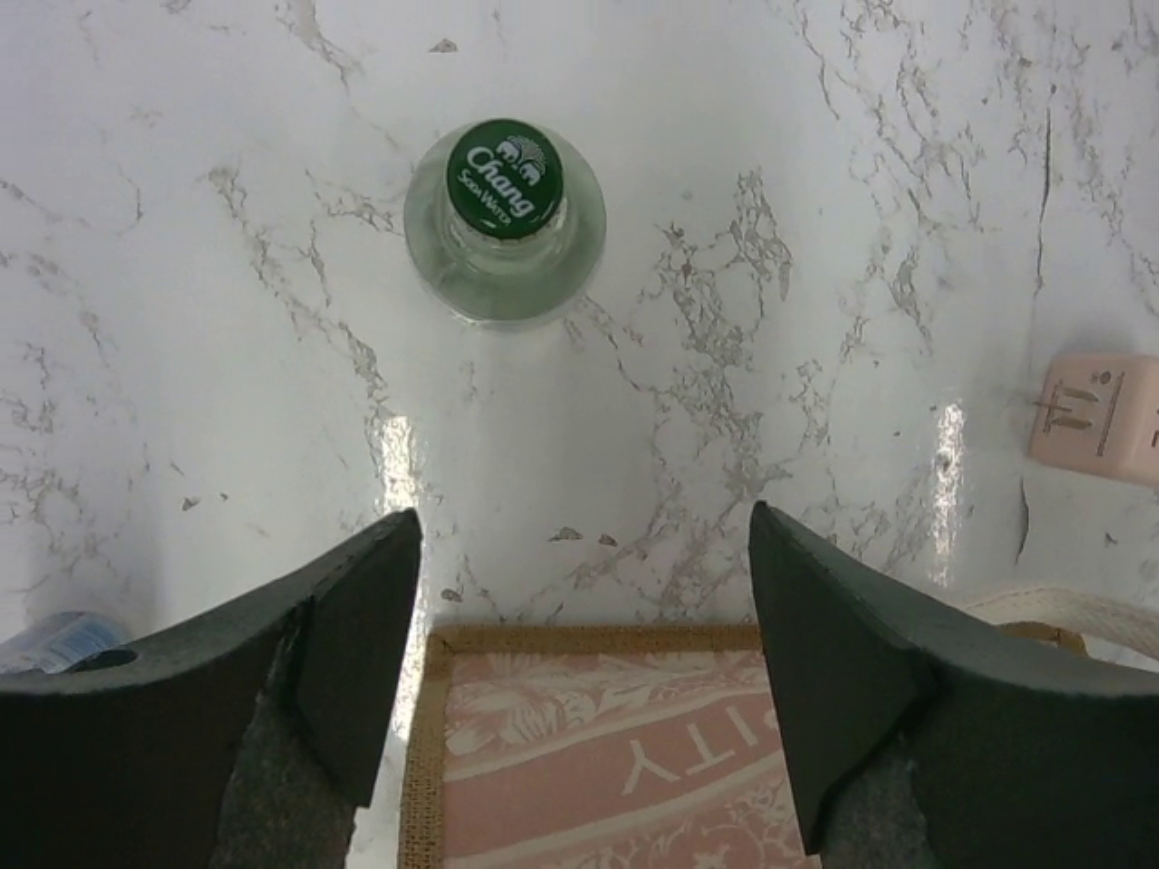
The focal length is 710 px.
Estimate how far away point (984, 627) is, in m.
0.086
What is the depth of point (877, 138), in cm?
33.9
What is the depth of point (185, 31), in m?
0.298
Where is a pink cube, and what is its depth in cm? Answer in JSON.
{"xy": [1096, 426], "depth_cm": 32.4}
